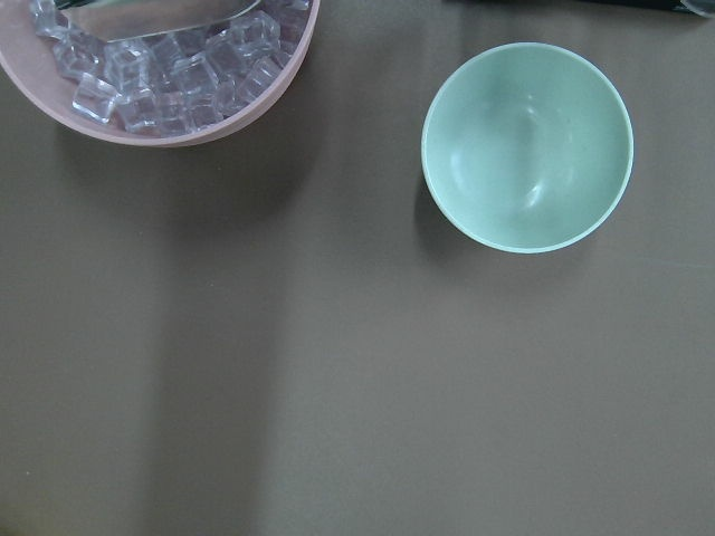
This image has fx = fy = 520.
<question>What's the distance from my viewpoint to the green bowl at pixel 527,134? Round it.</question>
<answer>Depth: 38 centimetres.</answer>
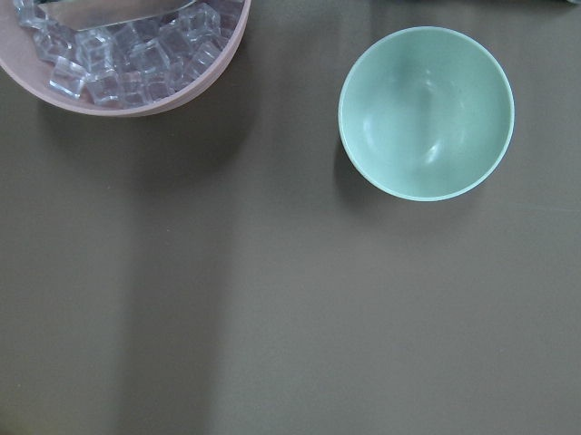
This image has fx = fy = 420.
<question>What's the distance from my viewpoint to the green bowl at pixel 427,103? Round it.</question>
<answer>Depth: 38 centimetres.</answer>
